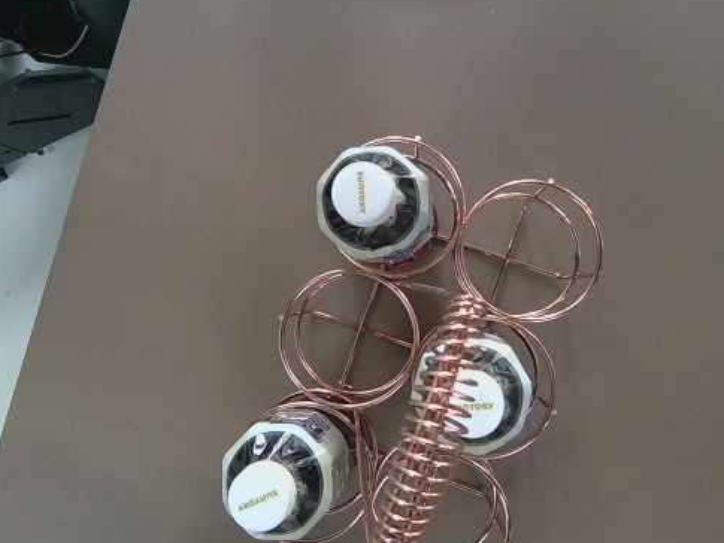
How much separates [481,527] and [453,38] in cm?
37.7

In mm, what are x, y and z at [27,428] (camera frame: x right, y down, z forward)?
(-267, 126, 554)

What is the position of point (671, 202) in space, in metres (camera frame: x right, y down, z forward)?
(0.234, -0.053, 0.527)

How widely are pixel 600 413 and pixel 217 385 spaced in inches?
11.58

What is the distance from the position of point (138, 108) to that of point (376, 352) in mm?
274

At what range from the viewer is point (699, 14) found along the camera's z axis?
53.0 cm

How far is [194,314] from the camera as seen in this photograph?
54.9 centimetres

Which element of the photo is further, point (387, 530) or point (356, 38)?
point (356, 38)

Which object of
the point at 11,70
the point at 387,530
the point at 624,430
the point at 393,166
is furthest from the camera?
the point at 11,70

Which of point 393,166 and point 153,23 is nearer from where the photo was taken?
point 393,166

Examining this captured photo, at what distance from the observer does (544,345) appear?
531mm

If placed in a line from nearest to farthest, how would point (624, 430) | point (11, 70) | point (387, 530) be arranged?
1. point (387, 530)
2. point (624, 430)
3. point (11, 70)

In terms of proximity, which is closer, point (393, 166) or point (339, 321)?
point (393, 166)

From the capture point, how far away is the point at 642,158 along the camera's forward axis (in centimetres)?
53.0

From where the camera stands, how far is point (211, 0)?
1.821ft

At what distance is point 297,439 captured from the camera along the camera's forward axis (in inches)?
14.34

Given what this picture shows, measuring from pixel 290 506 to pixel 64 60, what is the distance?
0.49 metres

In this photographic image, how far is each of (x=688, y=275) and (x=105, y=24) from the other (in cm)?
50.8

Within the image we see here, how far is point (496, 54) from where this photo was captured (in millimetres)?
540

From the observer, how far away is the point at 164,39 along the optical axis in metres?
0.56

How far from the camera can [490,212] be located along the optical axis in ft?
1.76

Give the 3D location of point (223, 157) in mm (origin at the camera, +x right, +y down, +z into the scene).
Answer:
(-111, -91, 551)

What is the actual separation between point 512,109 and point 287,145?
0.18 meters
